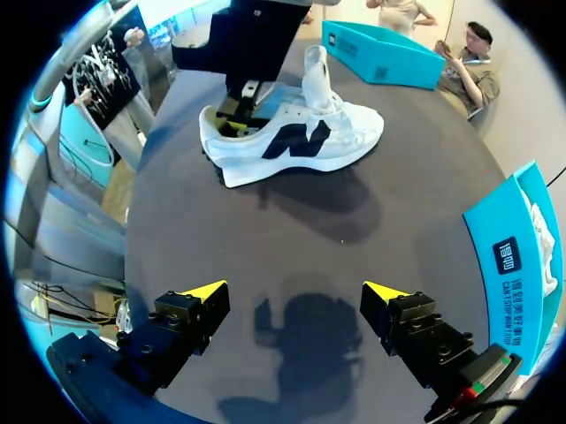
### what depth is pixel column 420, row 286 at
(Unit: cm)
20.8 cm

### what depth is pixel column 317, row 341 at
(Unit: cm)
19.5 cm

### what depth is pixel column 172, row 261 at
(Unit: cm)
24.3 cm

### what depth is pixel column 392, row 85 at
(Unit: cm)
38.9 cm

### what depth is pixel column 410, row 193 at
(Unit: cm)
26.0 cm

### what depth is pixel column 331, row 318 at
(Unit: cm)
20.5 cm

